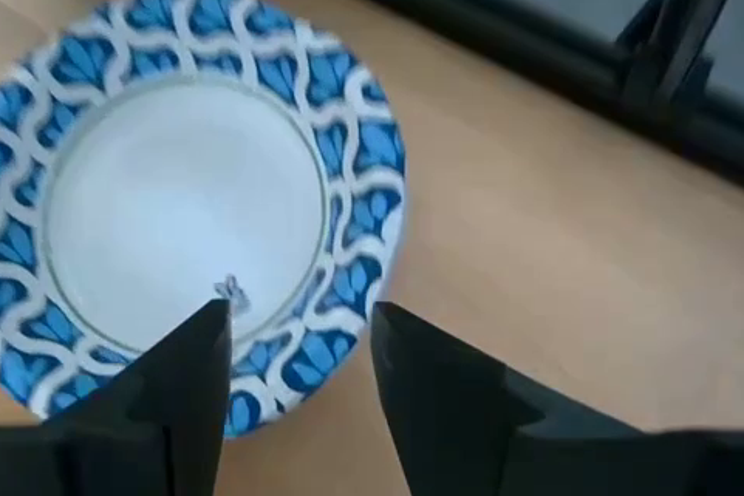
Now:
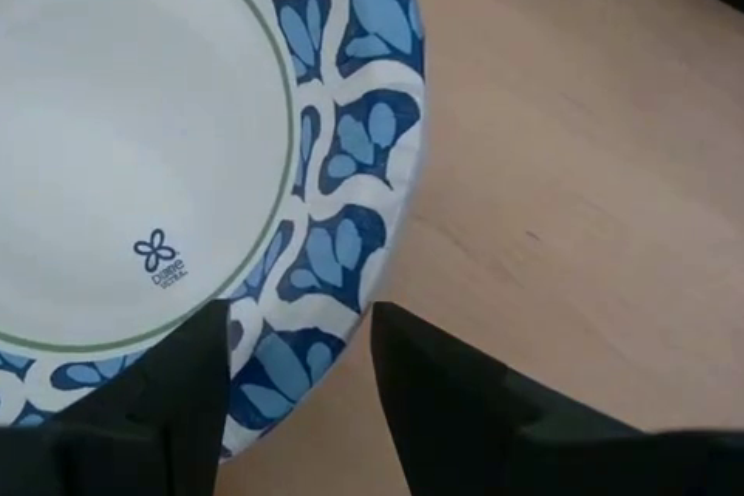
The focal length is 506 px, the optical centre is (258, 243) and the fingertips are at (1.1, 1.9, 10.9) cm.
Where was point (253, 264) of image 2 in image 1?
[299, 297]
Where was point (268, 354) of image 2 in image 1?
[309, 345]
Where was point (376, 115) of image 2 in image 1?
[375, 199]
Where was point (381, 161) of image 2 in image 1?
[378, 228]
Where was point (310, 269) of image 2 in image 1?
[335, 293]
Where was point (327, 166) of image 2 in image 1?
[347, 231]
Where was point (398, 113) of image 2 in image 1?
[388, 198]
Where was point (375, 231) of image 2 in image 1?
[375, 270]
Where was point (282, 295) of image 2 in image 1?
[317, 311]
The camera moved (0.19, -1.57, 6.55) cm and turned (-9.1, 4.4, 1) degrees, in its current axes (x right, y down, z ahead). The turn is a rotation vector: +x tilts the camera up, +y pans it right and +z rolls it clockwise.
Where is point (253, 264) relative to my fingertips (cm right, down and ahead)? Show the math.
In image 1: (299, 297)
Lens distortion: small
Without the rotation = (299, 297) rotated by (9.1, -4.4, -1) degrees = (260, 216)
Shift in y = 216 − 264 = -48 px
Pixels from centre = 216 − 243 = -27 px
Depth = (focal length × move down − pixels from centre × move ahead) ÷ shift = (506 × (-1.57) − (-27) × 6.55) ÷ (-48) = (-794.42 − (-176.85)) ÷ (-48) = -617.57 ÷ (-48) = 12.9 cm
Right of the camera = (x − centre x) × depth ÷ focal length = (253 − 258) × 12.9 ÷ 506 = -0.1 cm
Down from the camera = (y − centre y) × depth ÷ focal length = (264 − 243) × 12.9 ÷ 506 = 0.5 cm
Offset = (right, down, depth) − fingertips = (-0.1, 0.5, 12.9) − (1.1, 1.9, 10.9) = (-1.2, -1.4, 2.0) cm
Between the fingers? no
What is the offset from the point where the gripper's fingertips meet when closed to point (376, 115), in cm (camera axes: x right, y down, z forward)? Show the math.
In image 1: (375, 199)
Lens distortion: small
Without the rotation = (375, 199) rotated by (9.1, -4.4, -1) degrees = (336, 116)
Shift in x = 336 − 376 = -40 px
Pixels from centre = 336 − 258 = 78 px
Depth = (focal length × move right − pixels from centre × move ahead) ÷ shift = (506 × 0.19 − 78 × 6.55) ÷ (-40) = (96.14 − 510.9) ÷ (-40) = -414.76 ÷ (-40) = 10.4 cm
Right of the camera = (x − centre x) × depth ÷ focal length = (376 − 258) × 10.4 ÷ 506 = 2.4 cm
Down from the camera = (y − centre y) × depth ÷ focal length = (115 − 243) × 10.4 ÷ 506 = -2.6 cm
Offset = (right, down, depth) − fingertips = (2.4, -2.6, 10.4) − (1.1, 1.9, 10.9) = (1.3, -4.5, -0.5) cm
Between the fingers? no
